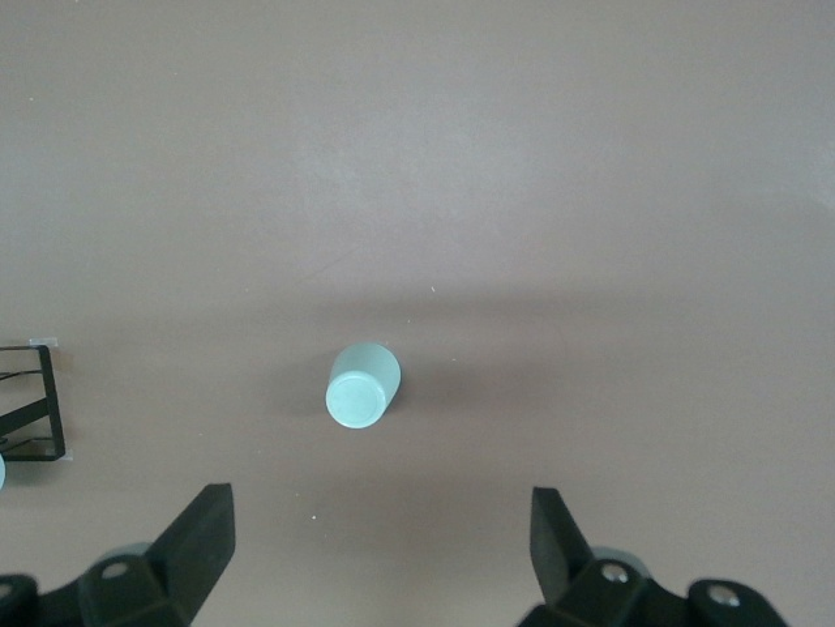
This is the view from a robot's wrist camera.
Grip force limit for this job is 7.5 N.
How far to the side of the end effector does the spot at x=360, y=385 lie (mm)?
Answer:
42 millimeters to the left.
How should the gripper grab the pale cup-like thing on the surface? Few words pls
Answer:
Gently, by its sides
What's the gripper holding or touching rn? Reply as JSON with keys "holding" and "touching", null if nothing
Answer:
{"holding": null, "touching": null}
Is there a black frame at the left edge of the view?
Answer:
Yes, a black frame is partly visible at the left edge.
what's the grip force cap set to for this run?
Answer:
7.5 N
